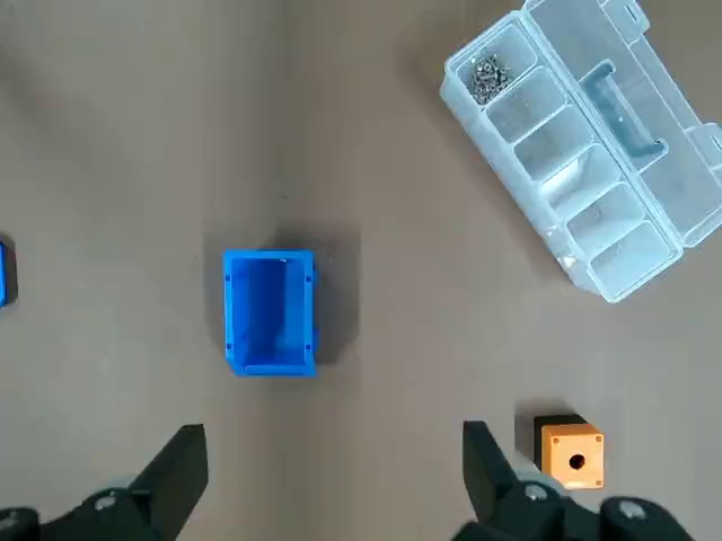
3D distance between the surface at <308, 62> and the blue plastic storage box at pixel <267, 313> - 359mm
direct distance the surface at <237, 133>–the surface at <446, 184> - 303mm
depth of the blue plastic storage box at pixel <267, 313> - 635mm
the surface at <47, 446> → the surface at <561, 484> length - 778mm
